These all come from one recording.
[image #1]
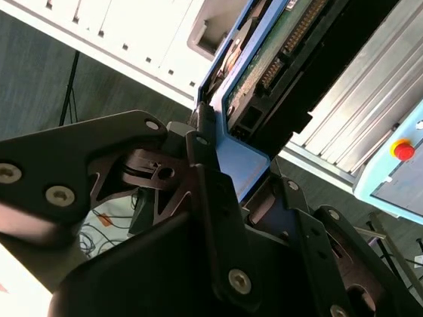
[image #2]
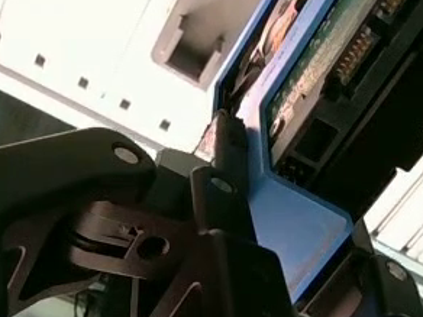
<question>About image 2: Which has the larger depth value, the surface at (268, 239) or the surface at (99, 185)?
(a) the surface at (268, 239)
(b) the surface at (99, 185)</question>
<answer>(a) the surface at (268, 239)</answer>
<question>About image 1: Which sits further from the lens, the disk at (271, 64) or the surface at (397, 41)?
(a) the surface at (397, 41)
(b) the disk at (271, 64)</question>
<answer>(a) the surface at (397, 41)</answer>
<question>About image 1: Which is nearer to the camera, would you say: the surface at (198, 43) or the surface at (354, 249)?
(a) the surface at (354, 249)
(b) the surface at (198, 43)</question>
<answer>(a) the surface at (354, 249)</answer>
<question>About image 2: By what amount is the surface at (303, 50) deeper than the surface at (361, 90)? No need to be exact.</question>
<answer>3 centimeters</answer>
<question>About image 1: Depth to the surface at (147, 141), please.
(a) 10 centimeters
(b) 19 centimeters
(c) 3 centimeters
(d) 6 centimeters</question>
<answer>(a) 10 centimeters</answer>
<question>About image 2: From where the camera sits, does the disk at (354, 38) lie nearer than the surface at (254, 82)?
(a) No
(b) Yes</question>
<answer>(b) Yes</answer>
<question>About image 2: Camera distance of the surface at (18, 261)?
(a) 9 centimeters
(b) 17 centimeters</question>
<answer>(a) 9 centimeters</answer>
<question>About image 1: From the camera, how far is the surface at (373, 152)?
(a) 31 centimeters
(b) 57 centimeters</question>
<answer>(b) 57 centimeters</answer>
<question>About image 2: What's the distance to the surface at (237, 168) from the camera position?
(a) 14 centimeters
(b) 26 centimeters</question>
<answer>(a) 14 centimeters</answer>
